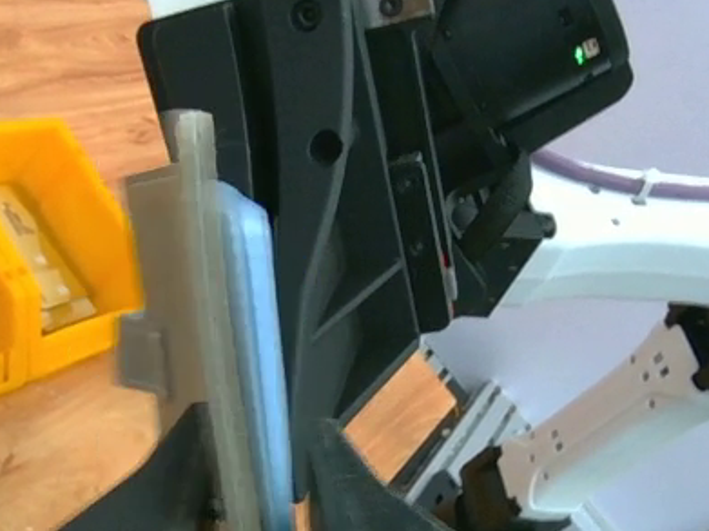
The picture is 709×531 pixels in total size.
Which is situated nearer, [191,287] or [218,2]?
[191,287]

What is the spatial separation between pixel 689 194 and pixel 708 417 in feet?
0.640

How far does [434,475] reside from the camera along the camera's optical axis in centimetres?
80.9

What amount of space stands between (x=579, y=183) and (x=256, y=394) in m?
0.298

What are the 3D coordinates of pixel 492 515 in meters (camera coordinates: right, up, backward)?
(0.111, -0.205, -0.639)

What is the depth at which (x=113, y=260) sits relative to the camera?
594mm

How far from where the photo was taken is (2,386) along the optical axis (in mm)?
486

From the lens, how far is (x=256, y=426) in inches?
4.28

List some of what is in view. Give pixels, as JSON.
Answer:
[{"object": "tan credit card", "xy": [35, 254]}]

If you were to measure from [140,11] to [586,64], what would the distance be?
0.769 meters

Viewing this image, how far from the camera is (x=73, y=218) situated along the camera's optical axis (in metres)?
0.605

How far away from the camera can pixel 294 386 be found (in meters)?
0.167

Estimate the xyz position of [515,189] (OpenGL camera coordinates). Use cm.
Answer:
(6.2, 2.9, -31.8)

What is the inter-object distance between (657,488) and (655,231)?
66.2 centimetres

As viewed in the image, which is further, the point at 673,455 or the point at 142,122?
the point at 673,455

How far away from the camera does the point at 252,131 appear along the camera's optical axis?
0.641 feet

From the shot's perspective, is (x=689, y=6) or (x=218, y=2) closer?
(x=218, y=2)

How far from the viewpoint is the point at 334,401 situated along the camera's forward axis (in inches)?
7.55
